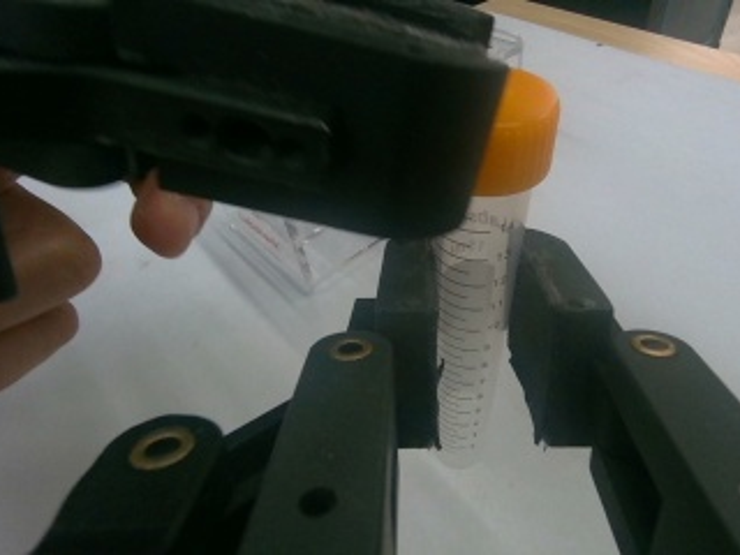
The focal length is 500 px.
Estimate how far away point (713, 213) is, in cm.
26.6
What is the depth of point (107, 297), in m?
0.246
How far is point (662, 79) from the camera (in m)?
0.375
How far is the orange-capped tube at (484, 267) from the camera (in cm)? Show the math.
Real size: about 1.3 cm
Edges: (437, 256), (513, 274)
Size in pixels = sqrt((513 - 437)^2 + (274 - 256)^2) = 78 px
Distance from the camera = focal length * real size / size in pixels = 500 * 1.3 / 78 = 8.3 cm
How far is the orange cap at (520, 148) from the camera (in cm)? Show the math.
Real size: about 1.6 cm
Edges: (508, 192), (540, 78)
Size in pixels = sqrt((540 - 508)^2 + (192 - 78)^2) = 118 px
Distance from the camera = focal length * real size / size in pixels = 500 * 1.6 / 118 = 6.8 cm
